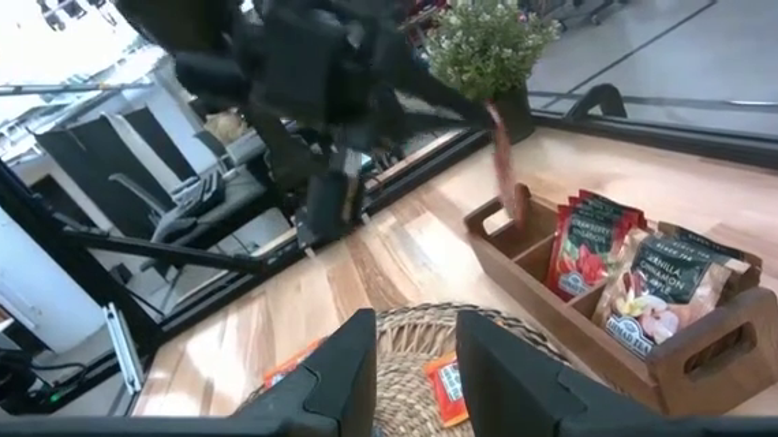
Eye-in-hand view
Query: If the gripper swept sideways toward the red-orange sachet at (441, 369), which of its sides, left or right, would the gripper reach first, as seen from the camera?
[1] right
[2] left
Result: [2]
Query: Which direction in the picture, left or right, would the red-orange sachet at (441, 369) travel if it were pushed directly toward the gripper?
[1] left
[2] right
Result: [1]
